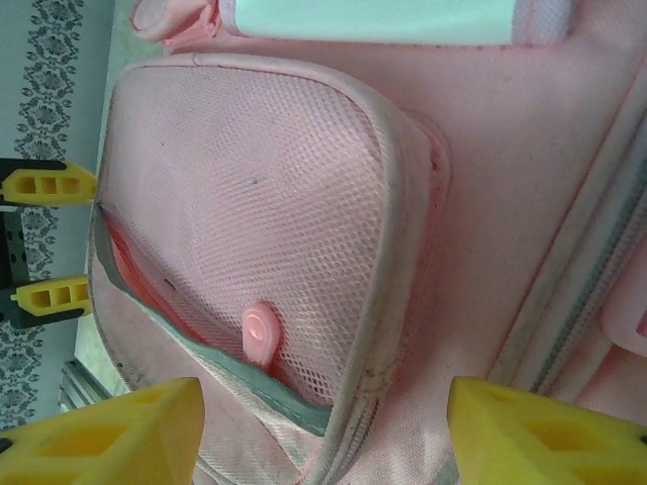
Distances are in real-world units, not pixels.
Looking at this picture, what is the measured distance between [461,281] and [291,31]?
9.7cm

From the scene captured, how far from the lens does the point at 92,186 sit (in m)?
0.262

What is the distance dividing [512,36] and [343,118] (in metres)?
0.043

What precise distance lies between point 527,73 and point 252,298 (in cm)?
9.7

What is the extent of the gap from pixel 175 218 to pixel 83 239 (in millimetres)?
655

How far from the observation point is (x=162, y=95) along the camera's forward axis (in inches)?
6.86

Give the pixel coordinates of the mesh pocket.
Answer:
[253, 202]

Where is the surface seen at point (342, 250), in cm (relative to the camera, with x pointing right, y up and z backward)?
(0.5, -0.1, -10.2)

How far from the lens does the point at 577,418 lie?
70mm

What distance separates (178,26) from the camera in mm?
184

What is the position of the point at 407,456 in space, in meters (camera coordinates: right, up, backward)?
(0.025, -0.063, -0.119)

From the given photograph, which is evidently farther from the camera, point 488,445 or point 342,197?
point 342,197

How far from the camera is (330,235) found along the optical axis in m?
0.105

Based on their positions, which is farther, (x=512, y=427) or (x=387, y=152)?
(x=387, y=152)

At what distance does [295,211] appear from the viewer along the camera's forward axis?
0.114m

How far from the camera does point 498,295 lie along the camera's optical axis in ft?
0.331

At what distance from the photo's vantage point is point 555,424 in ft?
0.232

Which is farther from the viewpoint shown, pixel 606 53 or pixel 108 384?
pixel 108 384
